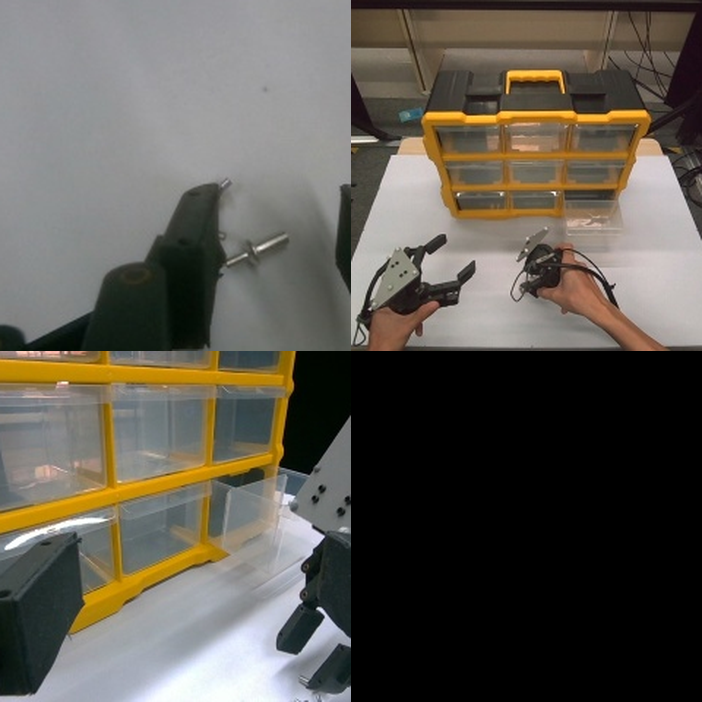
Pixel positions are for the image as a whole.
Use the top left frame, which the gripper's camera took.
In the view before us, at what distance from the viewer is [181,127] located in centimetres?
12.8

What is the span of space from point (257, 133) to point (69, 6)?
3.28 inches

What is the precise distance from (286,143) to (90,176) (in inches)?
2.61

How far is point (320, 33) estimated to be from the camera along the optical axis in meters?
0.124

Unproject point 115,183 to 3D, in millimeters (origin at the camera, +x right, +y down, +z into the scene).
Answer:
(-19, 3, 129)

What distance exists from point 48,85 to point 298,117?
0.087 metres

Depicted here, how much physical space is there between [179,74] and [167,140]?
24 millimetres

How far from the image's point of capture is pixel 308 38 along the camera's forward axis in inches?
4.90

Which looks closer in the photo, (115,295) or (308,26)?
(115,295)

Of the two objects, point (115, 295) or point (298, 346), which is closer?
point (115, 295)

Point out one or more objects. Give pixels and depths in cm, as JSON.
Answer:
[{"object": "small metal pin", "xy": [257, 250], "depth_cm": 11.5}]

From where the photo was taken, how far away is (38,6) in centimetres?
14.8

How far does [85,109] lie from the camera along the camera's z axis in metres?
0.137

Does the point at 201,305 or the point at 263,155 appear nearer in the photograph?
the point at 201,305

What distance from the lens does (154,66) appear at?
13.5 centimetres

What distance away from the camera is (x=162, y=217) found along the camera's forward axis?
0.124 meters

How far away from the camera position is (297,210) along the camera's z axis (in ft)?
0.376

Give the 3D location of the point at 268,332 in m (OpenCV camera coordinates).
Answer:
(0.029, 0.048, 0.110)
